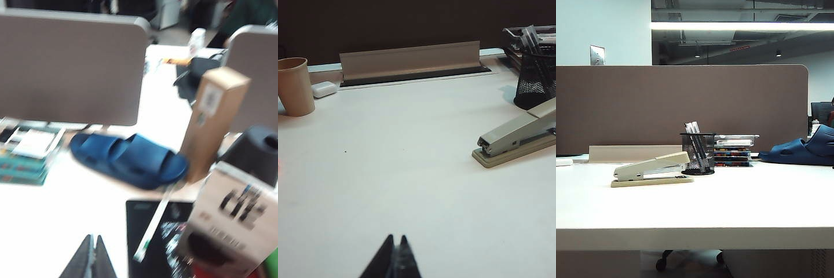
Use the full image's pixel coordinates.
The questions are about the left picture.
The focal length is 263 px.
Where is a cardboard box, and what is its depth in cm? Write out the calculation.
Pixel: (214, 121)
Edges: (191, 117), (225, 133)
Size in pixels = sqrt((225 - 191)**2 + (133 - 117)**2) = 38 px
True size ~ 8.7 cm
Distance = focal length * true size / size in pixels = 263 * 8.7 / 38 = 60.2 cm
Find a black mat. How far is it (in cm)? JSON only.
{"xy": [156, 237], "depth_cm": 56.4}
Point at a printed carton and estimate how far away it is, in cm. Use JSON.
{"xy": [240, 223], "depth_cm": 39.3}
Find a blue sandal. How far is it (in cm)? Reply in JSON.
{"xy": [126, 160], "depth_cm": 63.3}
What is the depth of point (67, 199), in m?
0.63
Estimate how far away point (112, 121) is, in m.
0.81
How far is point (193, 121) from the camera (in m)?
0.60
